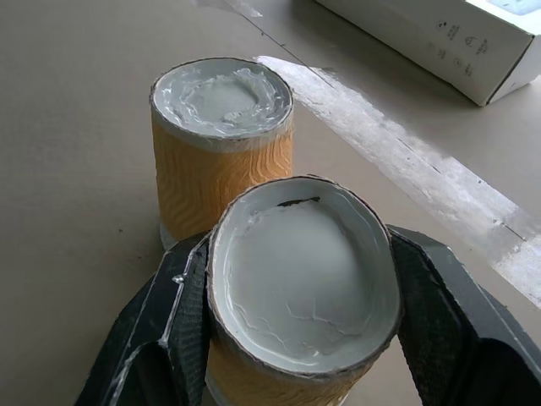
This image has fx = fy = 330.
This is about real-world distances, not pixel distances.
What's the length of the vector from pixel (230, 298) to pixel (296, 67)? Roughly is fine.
I'd say 26 cm.

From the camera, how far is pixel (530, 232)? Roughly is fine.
It's 20 cm away.

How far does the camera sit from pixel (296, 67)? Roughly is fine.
Depth: 29 cm.

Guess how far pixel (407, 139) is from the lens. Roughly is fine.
That's 25 cm.

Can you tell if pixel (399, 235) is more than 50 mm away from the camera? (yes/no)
Yes

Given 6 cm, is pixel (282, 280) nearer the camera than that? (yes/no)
No

